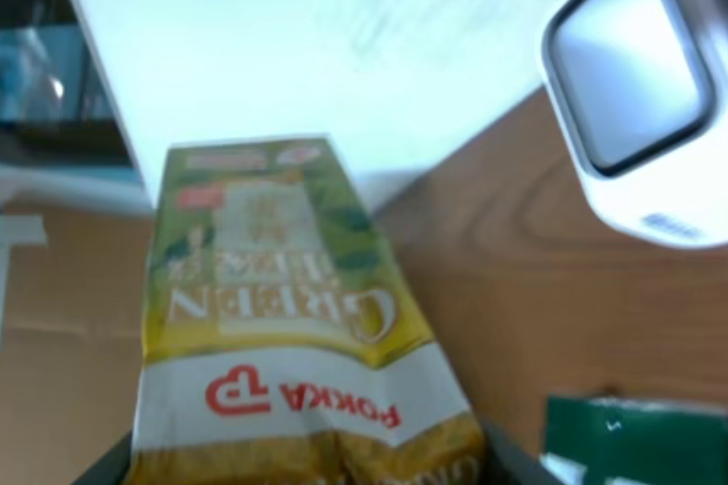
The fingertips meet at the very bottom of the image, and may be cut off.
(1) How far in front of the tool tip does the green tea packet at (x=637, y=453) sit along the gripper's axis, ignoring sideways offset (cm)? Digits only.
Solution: 15.5
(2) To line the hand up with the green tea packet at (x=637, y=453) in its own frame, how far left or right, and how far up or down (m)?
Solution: 0.181 right and 0.142 down
